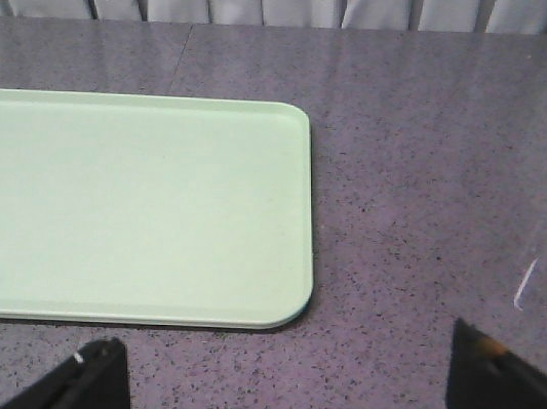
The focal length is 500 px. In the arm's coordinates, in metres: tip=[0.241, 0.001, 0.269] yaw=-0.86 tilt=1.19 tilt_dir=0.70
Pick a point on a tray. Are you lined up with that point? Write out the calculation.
Tray: at (104, 207)
Where the gripper would land, going straight down: below the picture
Error right in the picture ≈ -0.135 m
Error up in the picture ≈ 0.239 m
Picture right, in the arm's axes = (cos(yaw), sin(yaw)) = (cos(-0.86), sin(-0.86)) = (0.652, -0.758)
Picture up, in the arm's axes = (-sin(yaw), cos(yaw)) = (0.758, 0.652)
Move = error right × picture right + error up × picture up = -0.135 × (0.652, -0.758) + 0.239 × (0.758, 0.652) = (0.093, 0.258) m
Goal = tip + move = (0.241, 0.001) + (0.093, 0.258) = (0.334, 0.259) m
Distance to move = √(0.093² + 0.258²) = 0.274 m
Lined up (within 0.02 m)? 0.274 ≥ 0.02, so no
